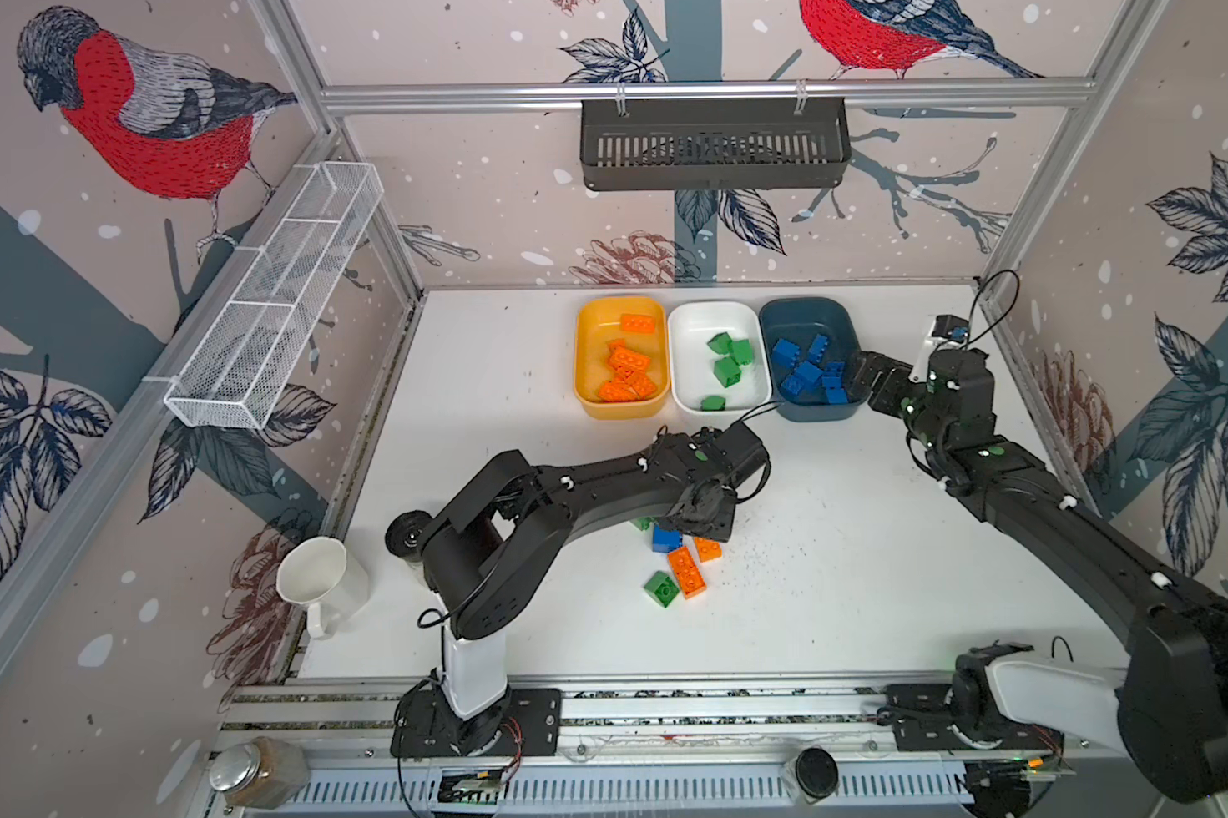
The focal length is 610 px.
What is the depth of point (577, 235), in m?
1.19
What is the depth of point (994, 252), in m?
1.22
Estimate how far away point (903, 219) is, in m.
1.17
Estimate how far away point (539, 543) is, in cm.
46.4
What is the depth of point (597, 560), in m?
0.89
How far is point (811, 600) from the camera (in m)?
0.85
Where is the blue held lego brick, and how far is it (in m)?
(807, 386), 1.054 m
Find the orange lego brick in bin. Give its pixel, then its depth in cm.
(630, 322), 115.9 cm
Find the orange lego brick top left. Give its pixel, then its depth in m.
(618, 389), 1.055 m
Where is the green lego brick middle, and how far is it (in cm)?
(743, 350), 108.7 cm
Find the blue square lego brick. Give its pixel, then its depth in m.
(785, 353), 1.088 m
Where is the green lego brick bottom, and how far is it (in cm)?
(659, 582), 83.9 cm
